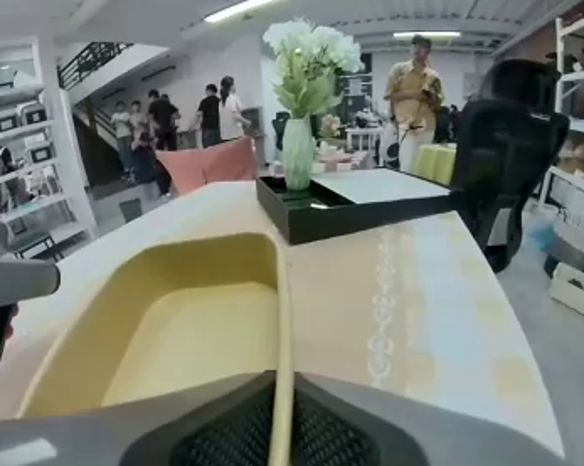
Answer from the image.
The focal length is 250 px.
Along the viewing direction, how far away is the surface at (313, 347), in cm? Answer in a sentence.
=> It's 17.1 cm away.
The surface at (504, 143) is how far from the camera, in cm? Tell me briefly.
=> Maybe 65.5 cm.
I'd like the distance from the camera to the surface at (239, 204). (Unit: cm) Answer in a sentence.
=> The surface at (239, 204) sits about 49.0 cm away.
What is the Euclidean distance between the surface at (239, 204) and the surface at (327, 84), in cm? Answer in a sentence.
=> My estimate is 26.6 cm.
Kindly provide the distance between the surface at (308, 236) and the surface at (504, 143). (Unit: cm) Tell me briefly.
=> ~78.7 cm
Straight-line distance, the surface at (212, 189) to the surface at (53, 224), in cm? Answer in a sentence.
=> They're about 358.5 cm apart.
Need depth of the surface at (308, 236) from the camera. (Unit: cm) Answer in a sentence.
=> It's roughly 31.3 cm from the lens.
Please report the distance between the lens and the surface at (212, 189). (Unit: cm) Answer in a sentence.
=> The depth is 63.3 cm.
